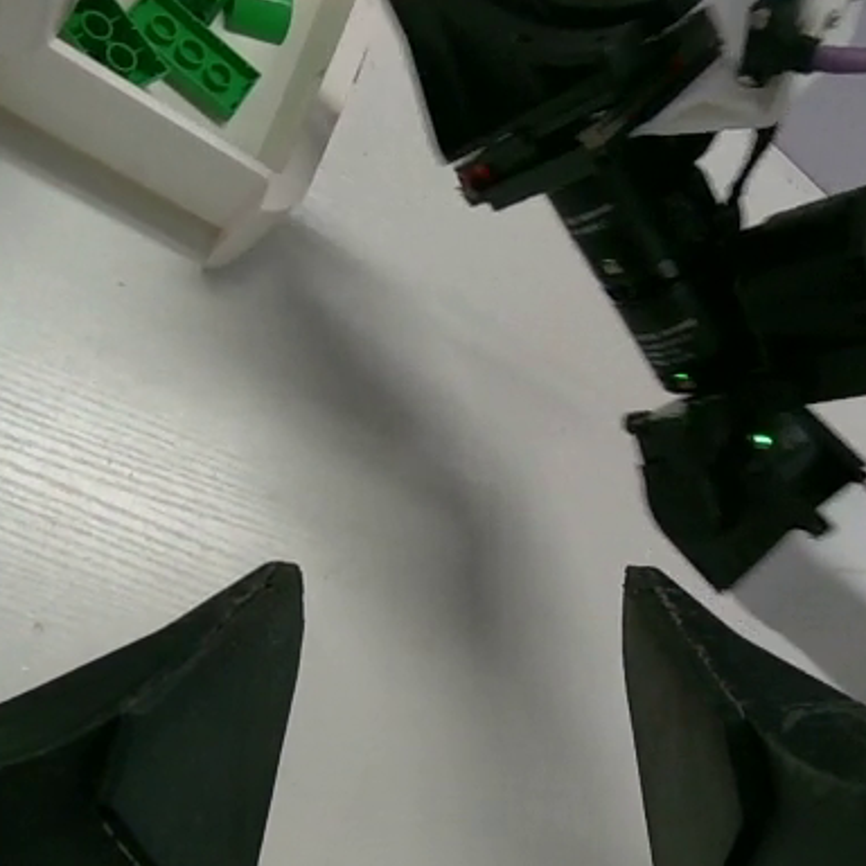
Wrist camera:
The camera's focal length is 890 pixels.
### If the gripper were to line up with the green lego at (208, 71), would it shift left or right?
left

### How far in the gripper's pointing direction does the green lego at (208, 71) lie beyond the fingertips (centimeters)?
approximately 35.6 cm

